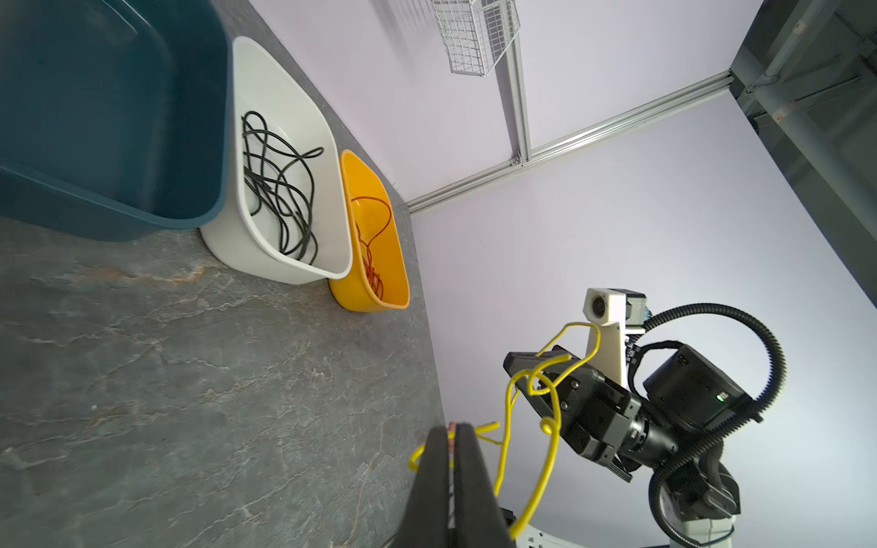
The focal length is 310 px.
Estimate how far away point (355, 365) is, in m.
0.453
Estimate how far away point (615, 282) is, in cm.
78.9
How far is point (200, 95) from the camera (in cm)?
27.9
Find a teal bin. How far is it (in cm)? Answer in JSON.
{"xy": [117, 96], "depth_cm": 24.5}
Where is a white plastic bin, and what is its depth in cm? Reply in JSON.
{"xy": [239, 236], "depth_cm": 26.5}
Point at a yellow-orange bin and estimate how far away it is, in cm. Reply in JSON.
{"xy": [370, 213], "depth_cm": 60.3}
